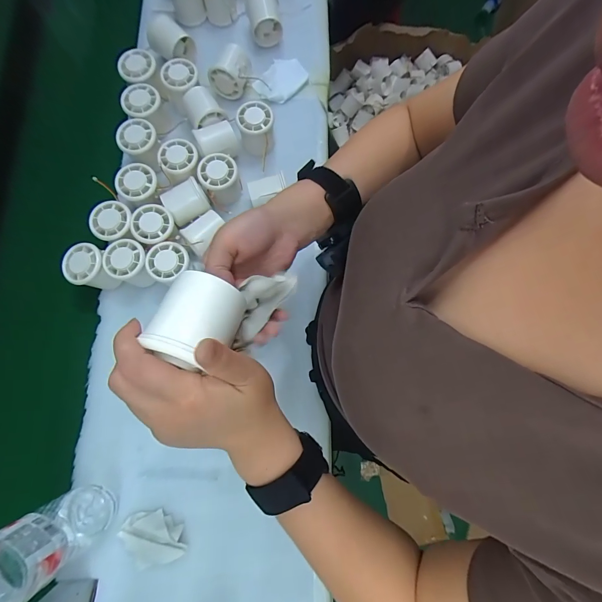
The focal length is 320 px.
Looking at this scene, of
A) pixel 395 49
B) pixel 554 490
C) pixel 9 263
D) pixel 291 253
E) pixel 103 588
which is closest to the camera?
pixel 554 490

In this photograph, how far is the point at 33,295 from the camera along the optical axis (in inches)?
57.36

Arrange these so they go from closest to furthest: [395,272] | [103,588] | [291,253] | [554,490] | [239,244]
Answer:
1. [554,490]
2. [395,272]
3. [239,244]
4. [291,253]
5. [103,588]

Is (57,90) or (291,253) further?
(57,90)

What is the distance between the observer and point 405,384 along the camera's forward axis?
0.175 m

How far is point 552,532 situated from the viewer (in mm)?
121

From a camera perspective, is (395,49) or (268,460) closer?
(268,460)

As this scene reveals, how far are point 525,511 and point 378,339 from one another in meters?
0.098

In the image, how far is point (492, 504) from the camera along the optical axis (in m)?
0.139

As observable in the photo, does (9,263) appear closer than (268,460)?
No

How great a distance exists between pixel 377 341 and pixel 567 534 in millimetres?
109

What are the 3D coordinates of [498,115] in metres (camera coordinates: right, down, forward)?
(0.105, -0.098, 0.171)

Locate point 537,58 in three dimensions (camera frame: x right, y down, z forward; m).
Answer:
(0.117, -0.120, 0.160)

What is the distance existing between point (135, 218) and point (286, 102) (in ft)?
1.057

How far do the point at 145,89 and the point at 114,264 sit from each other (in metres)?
0.274

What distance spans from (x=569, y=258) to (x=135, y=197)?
485 millimetres

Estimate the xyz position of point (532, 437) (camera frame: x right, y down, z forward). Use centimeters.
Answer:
(9.4, 5.6, 13.2)

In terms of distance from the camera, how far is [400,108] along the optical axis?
0.317 meters

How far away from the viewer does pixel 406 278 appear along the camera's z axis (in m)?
0.193

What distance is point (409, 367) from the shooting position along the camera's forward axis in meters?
0.175

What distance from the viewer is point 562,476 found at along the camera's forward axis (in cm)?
12.3

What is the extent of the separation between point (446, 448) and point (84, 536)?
47.5 cm

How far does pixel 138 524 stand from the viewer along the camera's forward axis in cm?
41.2
